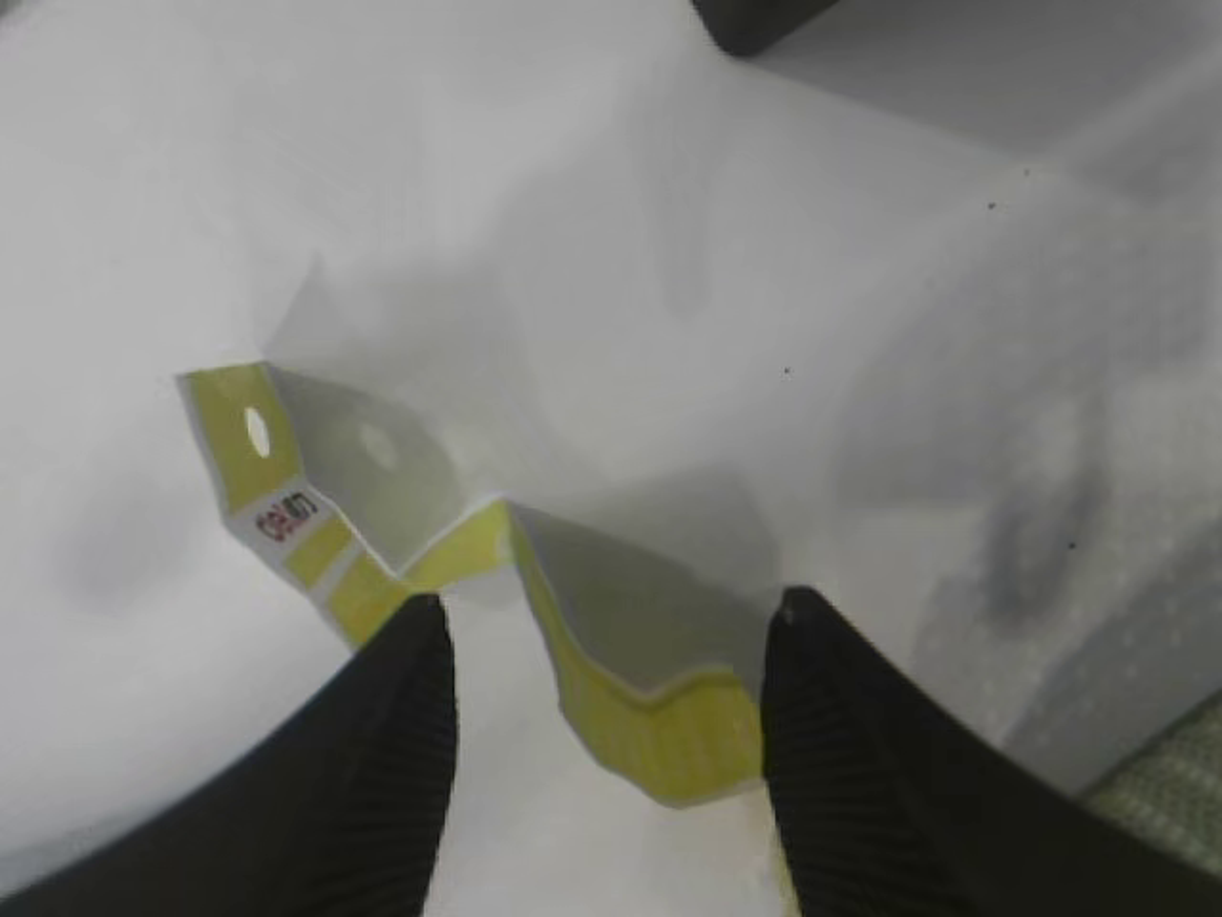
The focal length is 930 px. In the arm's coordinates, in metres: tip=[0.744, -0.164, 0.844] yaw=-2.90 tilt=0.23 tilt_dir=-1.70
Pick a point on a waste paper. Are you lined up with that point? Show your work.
Waste paper: at (478, 574)
Where the gripper would land: (577, 510)
Error right in the picture: about -0.017 m
Error up in the picture: about -0.011 m
Picture right, in the arm's axes = (cos(yaw), sin(yaw)) = (cos(-2.90), sin(-2.90)) = (-0.971, -0.239)
Picture up, in the arm's axes = (-sin(yaw), cos(yaw)) = (0.239, -0.971)
Move = error right * picture right + error up * picture up = -0.017 * (-0.971, -0.239) + (-0.011) * (0.239, -0.971) = (0.014, 0.015) m
Target = tip + move = (0.744, -0.164) + (0.014, 0.015) = (0.758, -0.149) m
Length of the move = sqrt(0.014^2 + 0.015^2) = 0.021 m
Lined up (within 0.02 m)? 0.021 >= 0.02, so no
